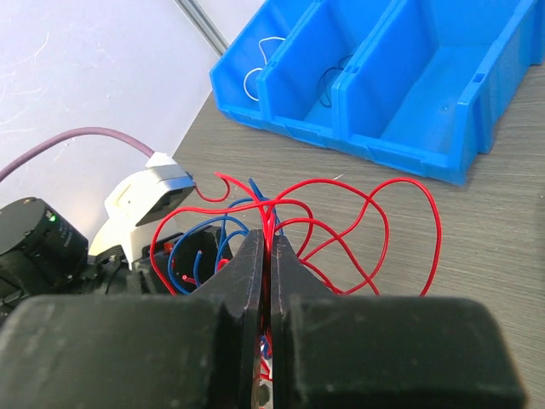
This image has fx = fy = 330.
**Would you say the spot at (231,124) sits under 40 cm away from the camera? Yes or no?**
no

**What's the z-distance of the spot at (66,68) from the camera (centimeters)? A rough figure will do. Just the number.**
63

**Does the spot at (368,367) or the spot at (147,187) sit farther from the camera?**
spot at (147,187)

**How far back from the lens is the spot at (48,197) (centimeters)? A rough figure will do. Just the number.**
64

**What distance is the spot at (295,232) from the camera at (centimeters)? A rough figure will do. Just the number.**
47

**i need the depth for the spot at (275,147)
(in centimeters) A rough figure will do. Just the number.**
58

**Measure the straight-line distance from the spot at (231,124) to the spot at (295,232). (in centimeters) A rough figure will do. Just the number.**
32

